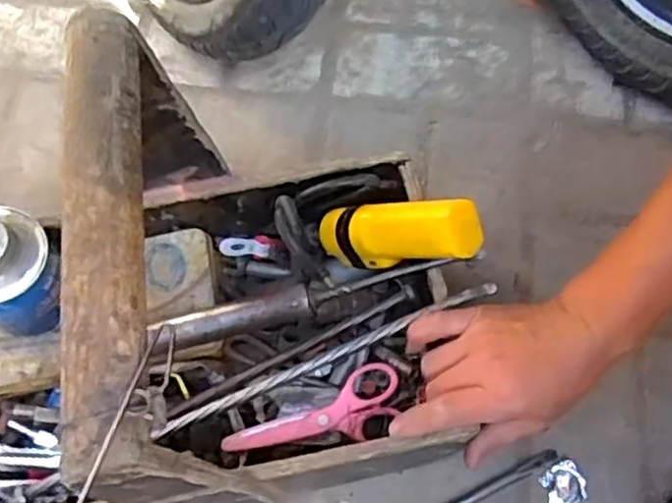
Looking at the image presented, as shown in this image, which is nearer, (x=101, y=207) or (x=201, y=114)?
(x=101, y=207)

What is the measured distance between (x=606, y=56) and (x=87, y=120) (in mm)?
480

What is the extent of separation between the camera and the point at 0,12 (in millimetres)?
756

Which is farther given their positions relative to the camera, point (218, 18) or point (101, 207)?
point (218, 18)

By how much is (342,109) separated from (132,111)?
0.34 m

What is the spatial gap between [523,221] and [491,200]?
0.114 feet

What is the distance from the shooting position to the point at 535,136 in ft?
2.12

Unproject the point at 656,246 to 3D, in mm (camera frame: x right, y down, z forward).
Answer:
(190, -4, 397)

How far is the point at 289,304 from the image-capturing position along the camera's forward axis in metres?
0.50

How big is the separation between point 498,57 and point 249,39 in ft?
0.84

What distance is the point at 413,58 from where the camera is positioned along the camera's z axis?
70.2 cm

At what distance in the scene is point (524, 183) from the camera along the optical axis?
629 millimetres

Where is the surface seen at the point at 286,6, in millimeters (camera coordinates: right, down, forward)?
(-35, -187, 533)

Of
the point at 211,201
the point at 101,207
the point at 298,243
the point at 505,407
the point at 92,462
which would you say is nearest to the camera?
the point at 92,462

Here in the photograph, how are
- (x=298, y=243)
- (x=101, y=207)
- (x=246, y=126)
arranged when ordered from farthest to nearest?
(x=246, y=126), (x=298, y=243), (x=101, y=207)

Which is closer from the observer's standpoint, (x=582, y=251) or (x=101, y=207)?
(x=101, y=207)

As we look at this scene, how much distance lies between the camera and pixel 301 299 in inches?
19.93

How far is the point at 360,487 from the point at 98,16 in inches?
14.56

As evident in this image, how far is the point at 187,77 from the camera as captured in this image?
70.8 cm

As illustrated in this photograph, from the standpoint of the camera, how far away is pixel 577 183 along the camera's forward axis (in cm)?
63.1

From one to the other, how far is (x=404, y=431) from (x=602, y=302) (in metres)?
0.15

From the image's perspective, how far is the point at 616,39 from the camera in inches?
24.47

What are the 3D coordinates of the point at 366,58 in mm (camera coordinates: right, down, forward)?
(33, -195, 701)
